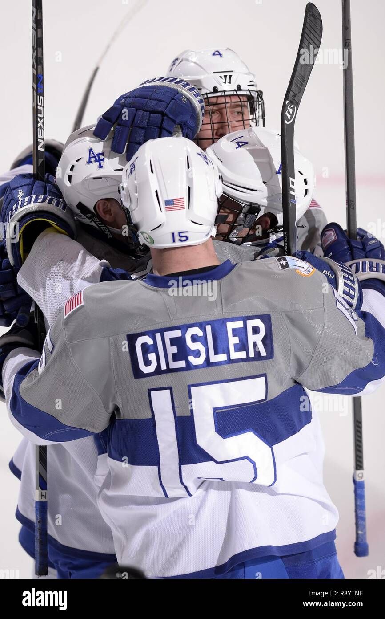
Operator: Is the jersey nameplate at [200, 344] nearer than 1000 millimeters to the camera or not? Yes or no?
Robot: No
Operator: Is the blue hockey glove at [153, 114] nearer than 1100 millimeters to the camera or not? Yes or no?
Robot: No
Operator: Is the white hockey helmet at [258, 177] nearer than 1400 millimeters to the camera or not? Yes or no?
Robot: No
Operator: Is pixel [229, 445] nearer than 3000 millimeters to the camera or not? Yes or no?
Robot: Yes
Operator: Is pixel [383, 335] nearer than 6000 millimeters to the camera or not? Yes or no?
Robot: Yes
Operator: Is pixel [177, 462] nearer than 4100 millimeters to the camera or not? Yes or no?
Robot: Yes
